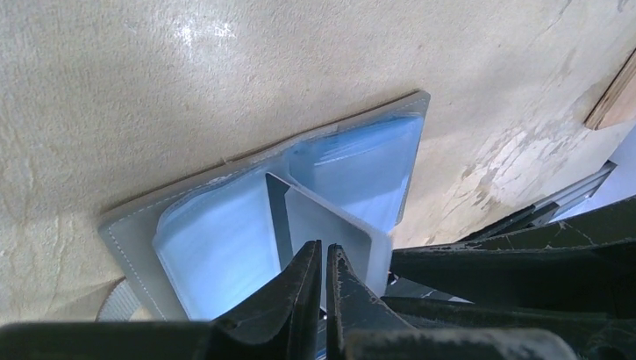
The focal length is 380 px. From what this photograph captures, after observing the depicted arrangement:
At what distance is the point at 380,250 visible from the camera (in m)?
0.14

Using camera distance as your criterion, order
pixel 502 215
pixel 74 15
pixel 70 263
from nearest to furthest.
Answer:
pixel 74 15
pixel 70 263
pixel 502 215

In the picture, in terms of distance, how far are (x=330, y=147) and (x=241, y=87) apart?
46mm

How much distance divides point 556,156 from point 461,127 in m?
0.24

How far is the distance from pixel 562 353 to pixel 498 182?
1.163 feet

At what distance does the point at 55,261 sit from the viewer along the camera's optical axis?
5.46 inches

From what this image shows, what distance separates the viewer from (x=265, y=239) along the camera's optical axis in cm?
18.4

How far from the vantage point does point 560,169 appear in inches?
17.85

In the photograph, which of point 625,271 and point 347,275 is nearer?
point 347,275

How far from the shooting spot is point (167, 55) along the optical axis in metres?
0.12

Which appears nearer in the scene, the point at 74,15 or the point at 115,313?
the point at 74,15

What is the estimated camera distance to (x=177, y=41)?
0.380 ft

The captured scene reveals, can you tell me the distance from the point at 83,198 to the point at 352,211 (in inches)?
4.51

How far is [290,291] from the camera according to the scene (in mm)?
94

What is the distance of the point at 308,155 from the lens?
16.1 cm

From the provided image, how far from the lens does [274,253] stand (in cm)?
19.5

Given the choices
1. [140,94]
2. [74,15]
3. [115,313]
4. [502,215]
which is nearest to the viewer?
[74,15]

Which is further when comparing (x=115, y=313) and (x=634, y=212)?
(x=115, y=313)

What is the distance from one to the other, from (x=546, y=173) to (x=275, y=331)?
46.1 centimetres

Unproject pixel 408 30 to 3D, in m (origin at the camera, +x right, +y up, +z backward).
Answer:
(0.040, 0.066, -0.164)

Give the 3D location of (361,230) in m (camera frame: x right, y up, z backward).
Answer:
(0.017, -0.019, -0.140)

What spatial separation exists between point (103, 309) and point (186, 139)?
0.09m

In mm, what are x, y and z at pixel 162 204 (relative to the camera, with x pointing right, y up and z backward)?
(-57, -9, -142)
